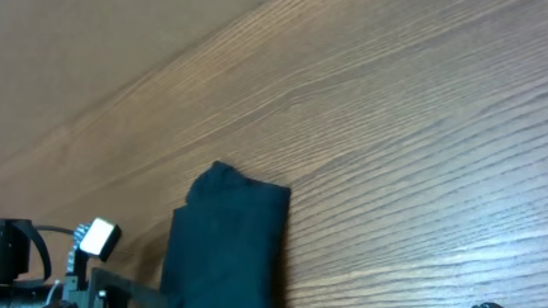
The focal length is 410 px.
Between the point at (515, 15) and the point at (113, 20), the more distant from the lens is the point at (113, 20).
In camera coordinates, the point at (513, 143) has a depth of 35.0 cm.
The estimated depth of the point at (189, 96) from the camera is 59.5 cm.
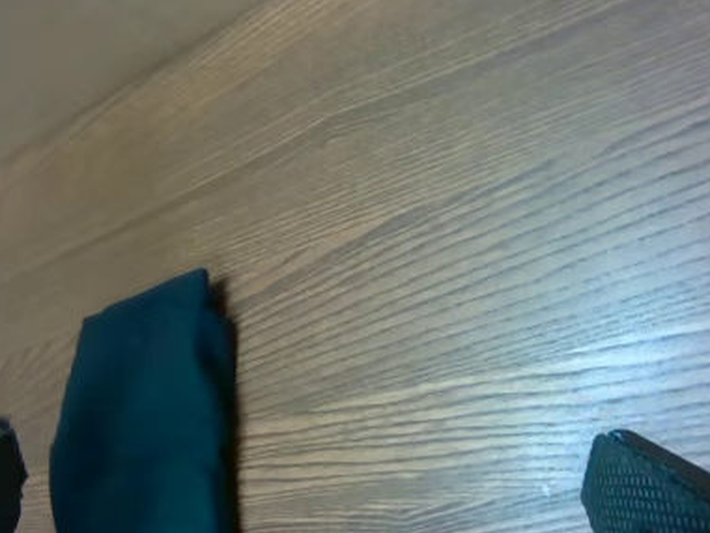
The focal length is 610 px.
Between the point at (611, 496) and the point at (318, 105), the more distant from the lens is the point at (318, 105).
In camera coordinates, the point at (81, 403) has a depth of 49.5 cm.
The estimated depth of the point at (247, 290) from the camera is 49.0 cm.
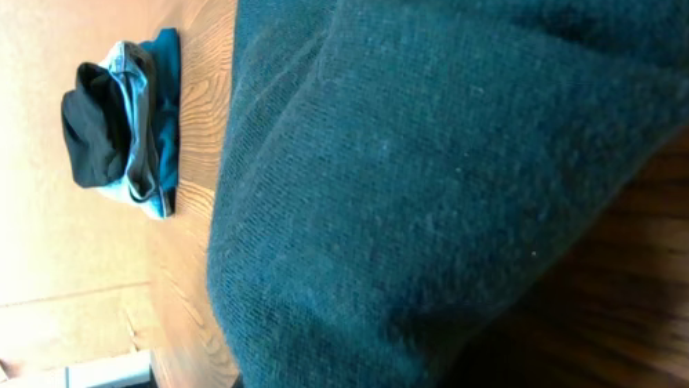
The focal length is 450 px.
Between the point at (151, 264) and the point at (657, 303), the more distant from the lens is the point at (151, 264).
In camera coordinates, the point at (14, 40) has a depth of 77.1 cm.
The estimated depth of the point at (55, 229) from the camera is 85.2 cm.
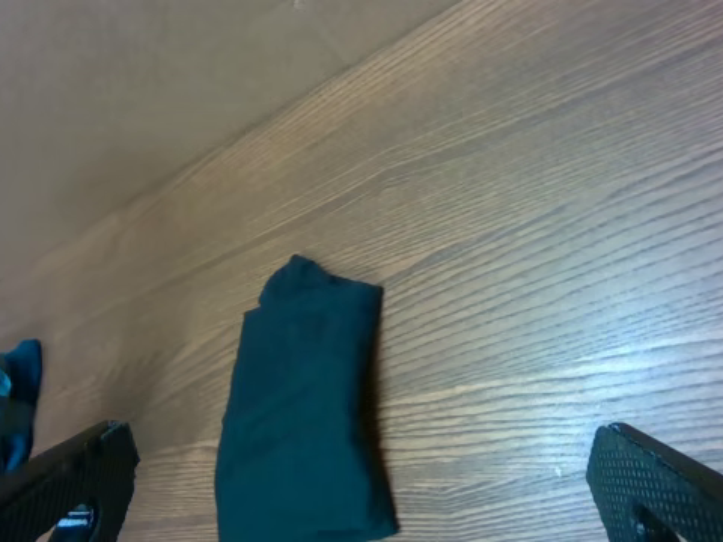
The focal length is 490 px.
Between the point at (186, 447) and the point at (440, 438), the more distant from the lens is the point at (186, 447).
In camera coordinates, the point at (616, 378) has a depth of 33.7 cm.
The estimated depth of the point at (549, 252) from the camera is 38.4 cm.
